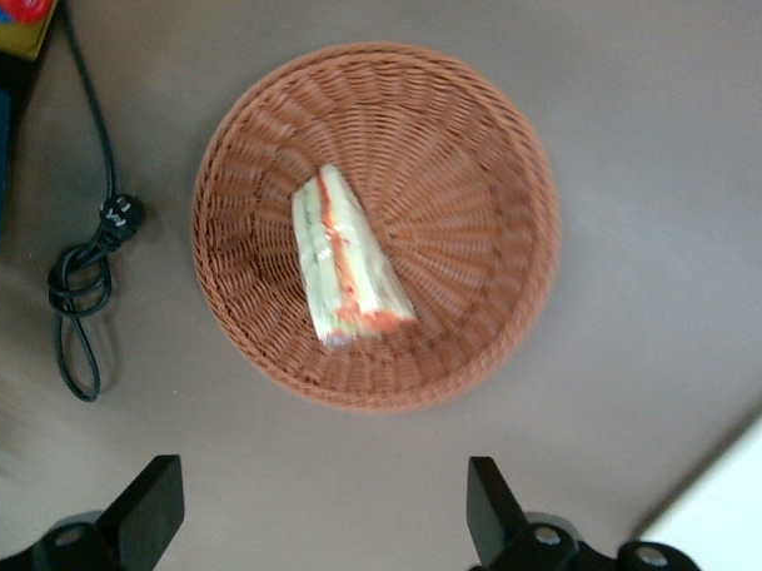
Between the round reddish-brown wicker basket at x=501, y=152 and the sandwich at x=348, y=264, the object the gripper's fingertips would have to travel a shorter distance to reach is the sandwich.
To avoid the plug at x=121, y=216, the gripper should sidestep right.
